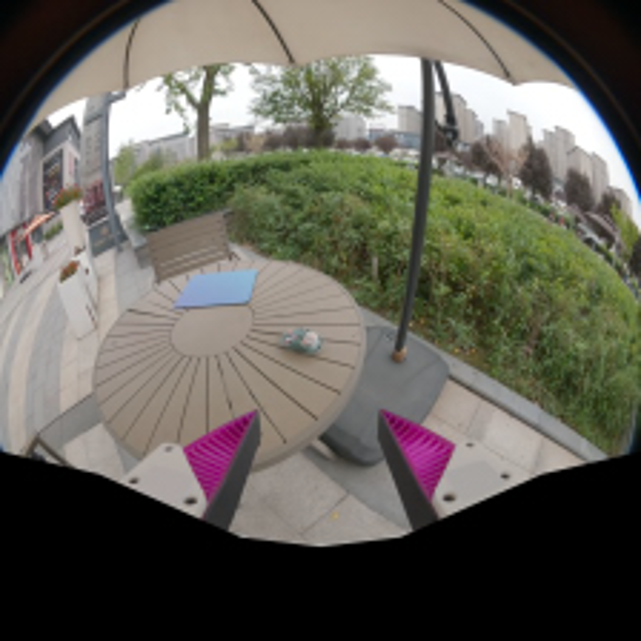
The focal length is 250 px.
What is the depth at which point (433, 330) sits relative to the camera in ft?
5.379

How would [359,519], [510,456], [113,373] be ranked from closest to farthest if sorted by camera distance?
[113,373]
[359,519]
[510,456]

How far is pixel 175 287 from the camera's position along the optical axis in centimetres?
80.8

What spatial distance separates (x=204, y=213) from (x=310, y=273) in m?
3.293

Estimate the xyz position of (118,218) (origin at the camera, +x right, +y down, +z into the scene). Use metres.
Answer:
(-4.066, -2.026, 3.418)

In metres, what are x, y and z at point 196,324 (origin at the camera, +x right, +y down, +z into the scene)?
(-0.350, 0.014, 0.642)

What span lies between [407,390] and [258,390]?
967mm

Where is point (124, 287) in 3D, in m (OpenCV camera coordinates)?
(-2.411, -0.394, 2.339)

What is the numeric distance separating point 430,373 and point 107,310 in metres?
3.077

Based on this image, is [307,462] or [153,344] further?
[307,462]

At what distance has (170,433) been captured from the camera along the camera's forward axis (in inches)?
14.99

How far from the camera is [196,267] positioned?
1.295 m

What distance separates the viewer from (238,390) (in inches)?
19.00

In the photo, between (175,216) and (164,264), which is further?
(175,216)

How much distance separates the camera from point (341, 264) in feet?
6.968

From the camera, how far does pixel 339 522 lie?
839mm

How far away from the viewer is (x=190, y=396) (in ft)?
1.501

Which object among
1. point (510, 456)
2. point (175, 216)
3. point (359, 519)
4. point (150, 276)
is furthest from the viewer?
point (175, 216)

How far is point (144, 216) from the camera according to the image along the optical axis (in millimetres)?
2639

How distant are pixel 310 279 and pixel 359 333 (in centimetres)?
30.1

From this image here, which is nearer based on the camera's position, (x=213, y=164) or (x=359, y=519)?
(x=359, y=519)

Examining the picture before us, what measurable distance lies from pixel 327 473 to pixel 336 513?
8.68 inches

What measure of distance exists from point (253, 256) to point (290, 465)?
7.553 ft
